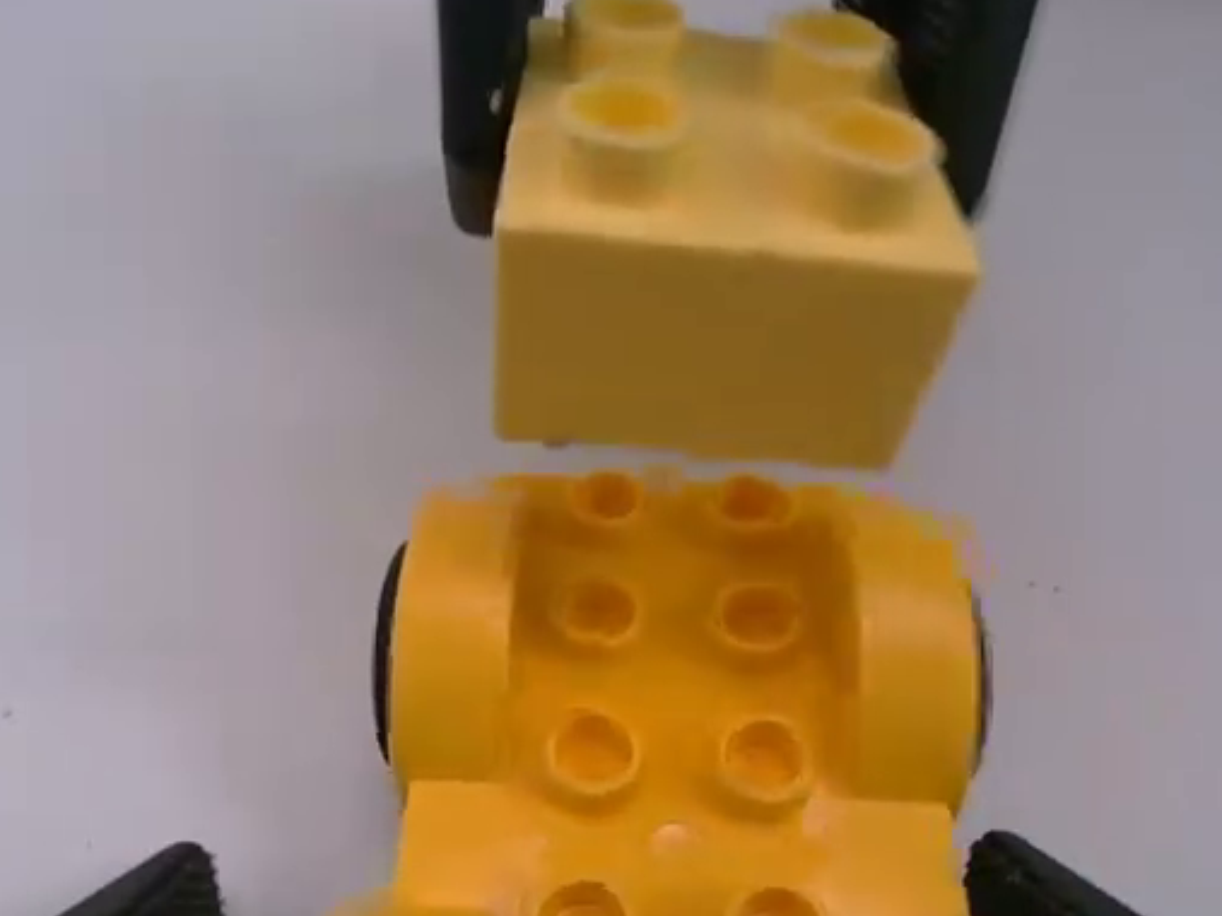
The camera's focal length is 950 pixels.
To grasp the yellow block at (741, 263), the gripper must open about 0.03 meters.
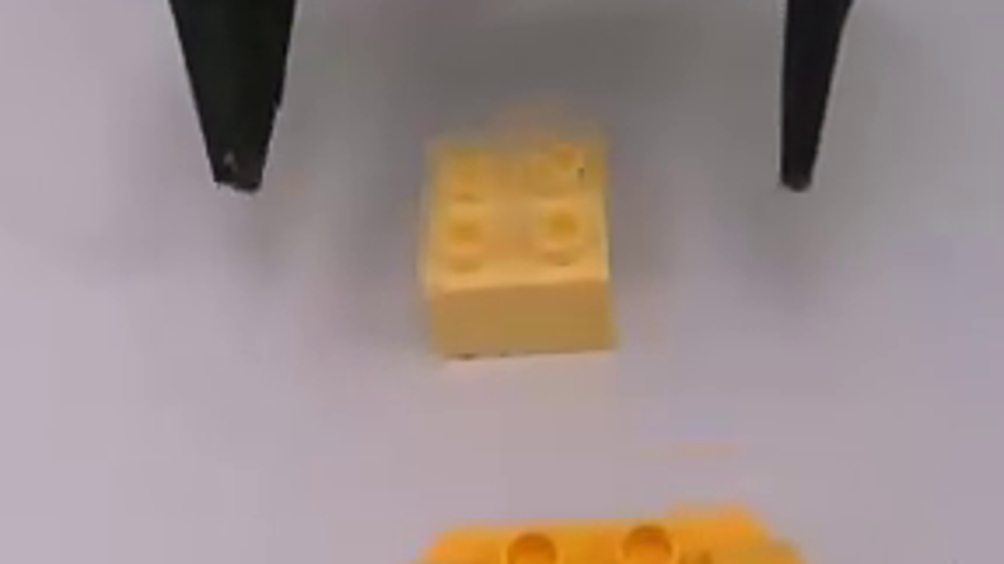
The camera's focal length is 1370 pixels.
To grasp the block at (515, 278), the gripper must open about 0.03 meters.
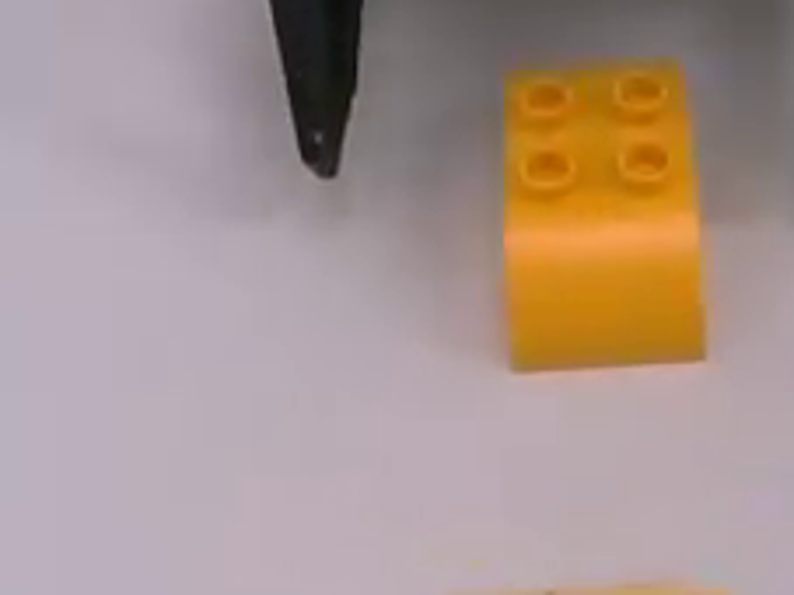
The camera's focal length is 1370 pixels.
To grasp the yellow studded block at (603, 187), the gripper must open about 0.03 meters.
